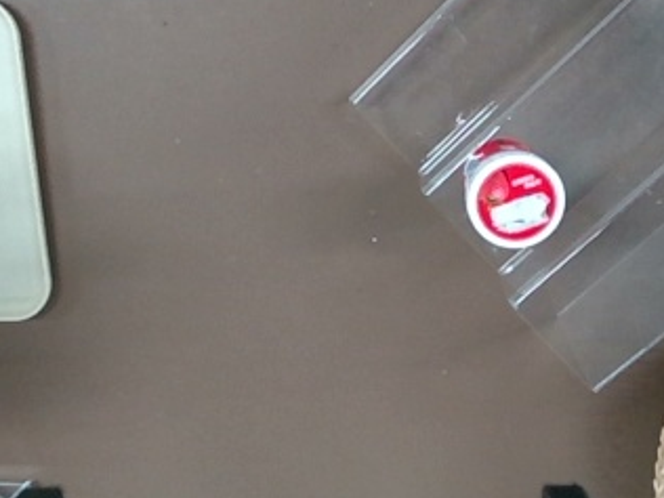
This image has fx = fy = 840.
- depth of pixel [91, 486] (centimeters): 72
- pixel [654, 51] depth (from camera) (centimeters): 57
- pixel [108, 450] depth from viewpoint (centimeters): 71
- pixel [639, 127] distance to camera (centimeters): 59
- pixel [631, 347] observed depth (centimeters): 61
